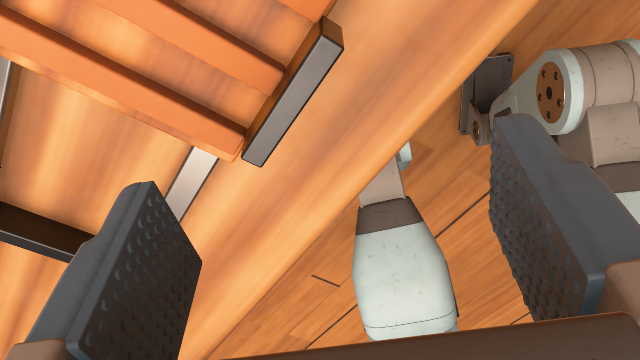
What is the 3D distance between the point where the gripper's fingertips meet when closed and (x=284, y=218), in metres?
0.28

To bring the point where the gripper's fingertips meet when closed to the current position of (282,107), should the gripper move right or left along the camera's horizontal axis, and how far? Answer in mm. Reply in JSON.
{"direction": "left", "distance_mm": 23}

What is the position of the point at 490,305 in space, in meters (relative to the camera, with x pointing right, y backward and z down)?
(0.706, -1.797, 0.519)

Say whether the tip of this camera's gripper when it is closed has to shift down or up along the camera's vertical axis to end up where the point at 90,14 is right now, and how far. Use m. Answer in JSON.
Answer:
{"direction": "up", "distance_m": 0.095}

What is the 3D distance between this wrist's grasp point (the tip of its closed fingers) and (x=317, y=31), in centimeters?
11.8

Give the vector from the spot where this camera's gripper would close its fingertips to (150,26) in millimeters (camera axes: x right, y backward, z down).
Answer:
(-90, -94, -85)

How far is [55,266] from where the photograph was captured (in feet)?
1.48

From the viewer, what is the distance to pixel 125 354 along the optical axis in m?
0.10

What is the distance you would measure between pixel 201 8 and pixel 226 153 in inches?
3.75

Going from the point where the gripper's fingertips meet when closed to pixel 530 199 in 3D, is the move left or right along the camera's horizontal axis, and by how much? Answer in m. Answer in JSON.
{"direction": "right", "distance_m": 0.043}

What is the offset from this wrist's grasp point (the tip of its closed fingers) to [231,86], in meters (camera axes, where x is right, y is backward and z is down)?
(-0.055, -0.129, -0.062)

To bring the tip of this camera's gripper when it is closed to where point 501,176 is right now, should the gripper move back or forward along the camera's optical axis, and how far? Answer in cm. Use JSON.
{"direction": "back", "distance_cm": 2.0}

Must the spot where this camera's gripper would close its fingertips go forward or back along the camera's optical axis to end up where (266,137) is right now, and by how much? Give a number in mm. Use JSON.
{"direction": "forward", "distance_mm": 116}

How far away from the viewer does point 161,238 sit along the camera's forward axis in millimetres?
124

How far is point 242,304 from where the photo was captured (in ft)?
1.63

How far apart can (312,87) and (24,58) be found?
0.550 feet

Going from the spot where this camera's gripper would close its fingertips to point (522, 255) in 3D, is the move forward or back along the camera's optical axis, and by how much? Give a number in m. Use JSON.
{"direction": "back", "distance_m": 0.025}

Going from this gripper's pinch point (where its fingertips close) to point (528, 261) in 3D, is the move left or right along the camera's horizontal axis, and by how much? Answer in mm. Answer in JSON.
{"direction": "right", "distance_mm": 47}

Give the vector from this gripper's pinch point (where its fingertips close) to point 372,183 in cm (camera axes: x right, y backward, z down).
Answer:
(7.6, -51.9, -0.1)
